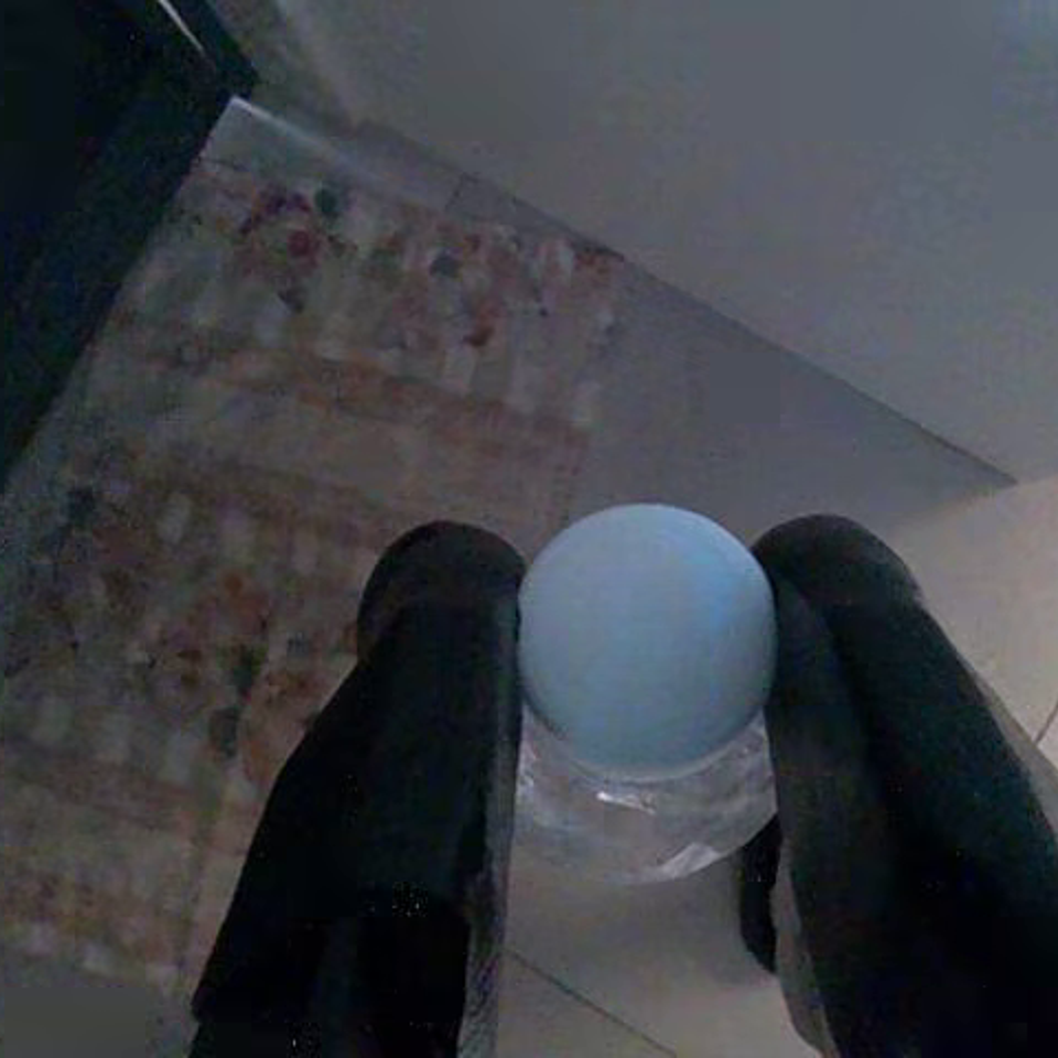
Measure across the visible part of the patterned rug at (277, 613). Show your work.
Physical size ≈ 62.0 cm
Edge pixels: (171, 990), (393, 203)
Size in pixels = √((393 - 171)² + (990 - 203)²) = 818 px
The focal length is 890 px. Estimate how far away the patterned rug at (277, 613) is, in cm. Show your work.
Distance from the camera = focal length × physical size / size in pixels = 890 × 62.0 / 818 = 67.5 cm
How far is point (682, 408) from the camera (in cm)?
66.7
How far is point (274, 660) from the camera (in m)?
0.67
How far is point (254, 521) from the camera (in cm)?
68.1
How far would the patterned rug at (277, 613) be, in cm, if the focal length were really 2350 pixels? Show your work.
Distance from the camera = focal length × physical size / size in pixels = 2350 × 62.0 / 818 = 178.1 cm
